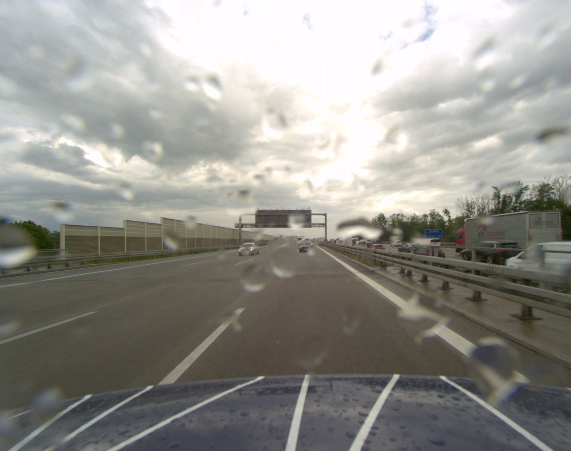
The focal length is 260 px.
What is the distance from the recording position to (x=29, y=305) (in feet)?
27.3

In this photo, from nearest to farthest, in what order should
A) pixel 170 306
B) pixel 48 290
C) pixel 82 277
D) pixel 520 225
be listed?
pixel 170 306, pixel 48 290, pixel 82 277, pixel 520 225

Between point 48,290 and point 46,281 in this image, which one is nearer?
point 48,290

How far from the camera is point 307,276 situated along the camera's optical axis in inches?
461

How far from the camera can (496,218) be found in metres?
22.2

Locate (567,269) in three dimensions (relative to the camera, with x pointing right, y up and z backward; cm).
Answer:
(1010, -155, -844)

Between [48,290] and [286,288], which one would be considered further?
[48,290]

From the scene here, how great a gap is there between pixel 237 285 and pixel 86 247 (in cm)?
2496

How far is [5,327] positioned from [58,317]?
0.86 metres

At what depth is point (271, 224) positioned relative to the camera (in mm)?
80337

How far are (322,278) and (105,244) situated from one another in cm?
2858

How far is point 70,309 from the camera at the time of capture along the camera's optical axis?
751 centimetres

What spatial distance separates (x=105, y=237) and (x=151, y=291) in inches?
997

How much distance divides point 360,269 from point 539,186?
78.7m

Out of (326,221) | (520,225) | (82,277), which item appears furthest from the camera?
(326,221)

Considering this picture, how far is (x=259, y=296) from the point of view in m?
8.01

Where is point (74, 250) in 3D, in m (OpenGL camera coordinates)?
(-19.58, -2.40, -26.47)

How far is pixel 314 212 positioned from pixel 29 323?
75037 mm

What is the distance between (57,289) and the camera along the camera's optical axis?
11.3 m

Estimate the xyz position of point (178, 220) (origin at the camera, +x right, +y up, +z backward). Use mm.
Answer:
(-17924, 671, -46838)

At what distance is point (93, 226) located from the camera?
28.9 m

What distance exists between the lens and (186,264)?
68.6ft
